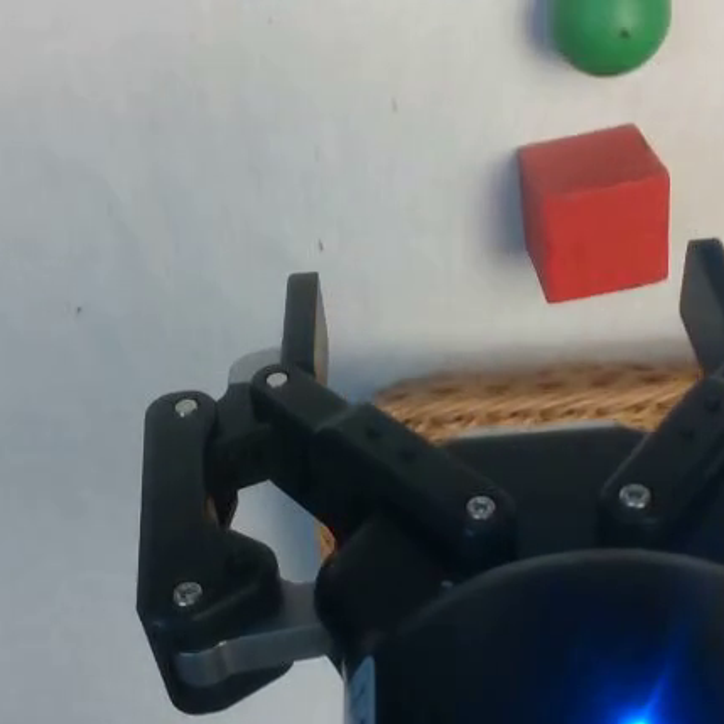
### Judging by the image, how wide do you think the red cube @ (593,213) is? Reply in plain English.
To fit around the red cube @ (593,213), the fingers should spread 2.4 inches.

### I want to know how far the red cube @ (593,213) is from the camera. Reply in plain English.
The distance between the lens and the red cube @ (593,213) is 15.7 inches.

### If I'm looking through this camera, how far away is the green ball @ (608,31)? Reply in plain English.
The z-distance from the camera to the green ball @ (608,31) is 14.3 inches.

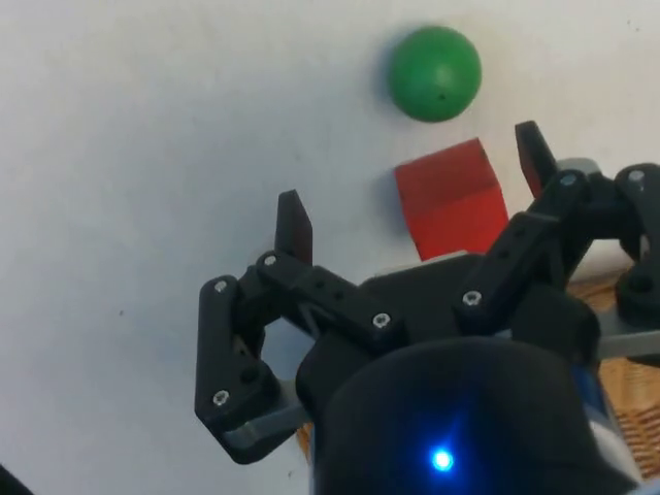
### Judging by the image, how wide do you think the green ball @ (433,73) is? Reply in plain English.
To fit around the green ball @ (433,73), the fingers should spread 1.7 inches.

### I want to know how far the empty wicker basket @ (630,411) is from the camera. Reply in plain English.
The distance between the lens and the empty wicker basket @ (630,411) is 19.0 inches.

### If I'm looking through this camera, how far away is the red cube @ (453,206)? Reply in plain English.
The z-distance from the camera to the red cube @ (453,206) is 12.4 inches.

